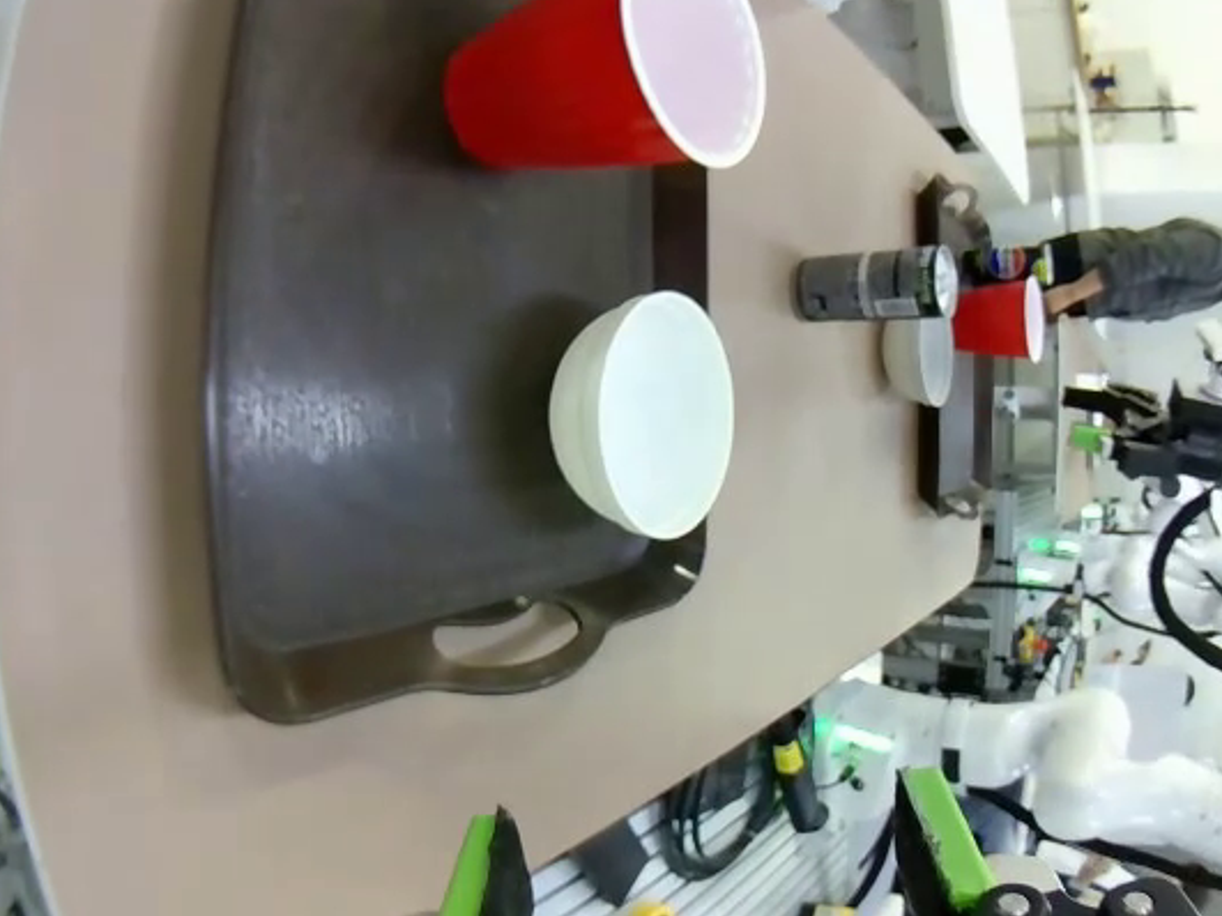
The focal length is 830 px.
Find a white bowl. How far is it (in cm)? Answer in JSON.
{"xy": [640, 410], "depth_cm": 35.9}
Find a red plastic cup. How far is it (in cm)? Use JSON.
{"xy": [599, 81], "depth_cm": 25.9}
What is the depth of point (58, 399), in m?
0.199
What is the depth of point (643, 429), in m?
0.363
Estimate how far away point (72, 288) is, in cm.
19.8
